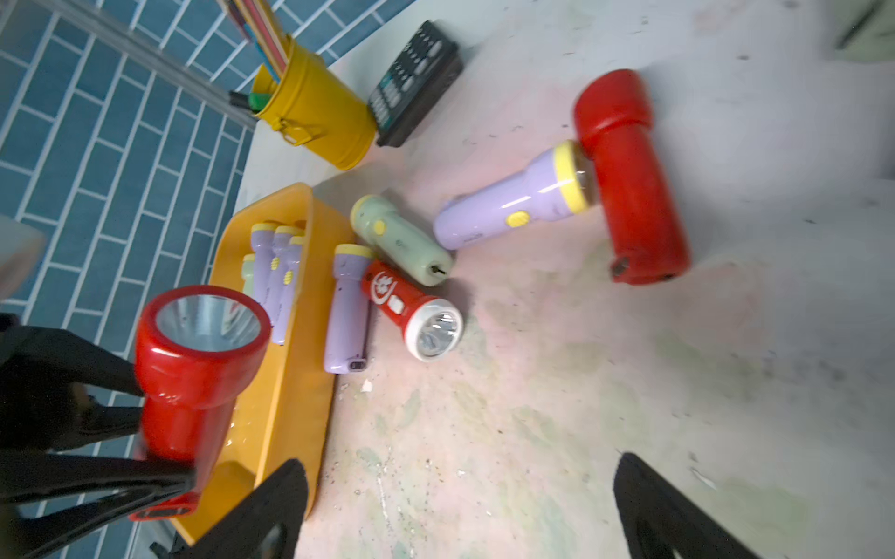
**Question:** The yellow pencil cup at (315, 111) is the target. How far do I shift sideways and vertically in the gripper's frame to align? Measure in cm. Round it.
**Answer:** The gripper should go 16 centimetres to the left and 10 centimetres up.

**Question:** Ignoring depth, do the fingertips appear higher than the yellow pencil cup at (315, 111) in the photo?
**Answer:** No.

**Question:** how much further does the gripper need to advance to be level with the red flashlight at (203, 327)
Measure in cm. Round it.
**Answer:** Roughly 5 centimetres.

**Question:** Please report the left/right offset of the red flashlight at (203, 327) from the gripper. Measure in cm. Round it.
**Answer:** Something like 11 centimetres to the left.

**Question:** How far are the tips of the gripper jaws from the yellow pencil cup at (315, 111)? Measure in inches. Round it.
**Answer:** That's about 16 inches.

